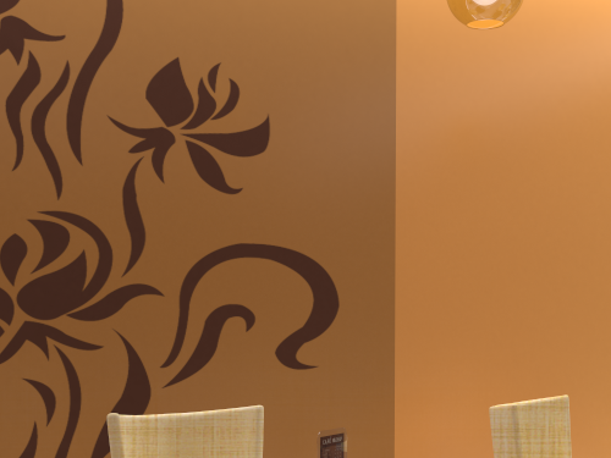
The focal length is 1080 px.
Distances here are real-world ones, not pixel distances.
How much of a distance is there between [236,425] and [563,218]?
8.13 feet

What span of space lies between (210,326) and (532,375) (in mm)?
1907

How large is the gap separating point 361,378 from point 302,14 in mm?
1800

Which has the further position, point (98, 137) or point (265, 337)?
point (265, 337)

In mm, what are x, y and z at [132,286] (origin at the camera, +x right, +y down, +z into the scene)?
(-776, 257, 4833)

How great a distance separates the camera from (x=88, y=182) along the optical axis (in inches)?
188

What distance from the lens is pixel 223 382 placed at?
16.4ft

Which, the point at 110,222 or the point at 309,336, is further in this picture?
the point at 309,336

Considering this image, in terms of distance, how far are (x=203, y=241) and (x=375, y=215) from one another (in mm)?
946

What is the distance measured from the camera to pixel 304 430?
5.19m

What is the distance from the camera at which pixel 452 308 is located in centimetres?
564

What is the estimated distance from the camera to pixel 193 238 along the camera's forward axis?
196 inches

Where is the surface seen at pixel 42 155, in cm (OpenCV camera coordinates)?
(-114, -32, 469)

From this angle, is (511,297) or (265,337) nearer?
(265,337)

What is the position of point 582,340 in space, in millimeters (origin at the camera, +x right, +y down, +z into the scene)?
(1536, 619, 6039)

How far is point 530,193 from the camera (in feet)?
19.5

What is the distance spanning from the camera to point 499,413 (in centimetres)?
469

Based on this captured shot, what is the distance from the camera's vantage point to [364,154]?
546cm

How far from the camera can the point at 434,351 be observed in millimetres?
5570

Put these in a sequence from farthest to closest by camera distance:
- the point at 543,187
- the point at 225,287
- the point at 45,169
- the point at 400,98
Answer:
1. the point at 543,187
2. the point at 400,98
3. the point at 225,287
4. the point at 45,169

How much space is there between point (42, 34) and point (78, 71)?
0.22m

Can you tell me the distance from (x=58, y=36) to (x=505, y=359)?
2825mm

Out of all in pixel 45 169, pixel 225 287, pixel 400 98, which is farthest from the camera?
pixel 400 98
